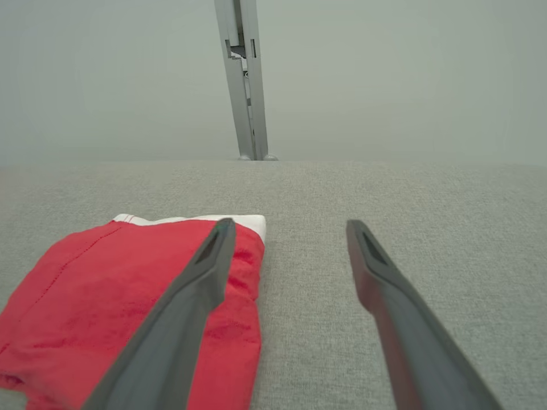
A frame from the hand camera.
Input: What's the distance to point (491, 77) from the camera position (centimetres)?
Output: 57 centimetres
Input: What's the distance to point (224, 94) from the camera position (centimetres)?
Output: 65 centimetres
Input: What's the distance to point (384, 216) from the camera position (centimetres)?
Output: 29 centimetres
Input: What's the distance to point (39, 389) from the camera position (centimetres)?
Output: 14 centimetres
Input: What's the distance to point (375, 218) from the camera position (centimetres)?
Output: 29 centimetres
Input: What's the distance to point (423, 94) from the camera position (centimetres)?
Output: 61 centimetres
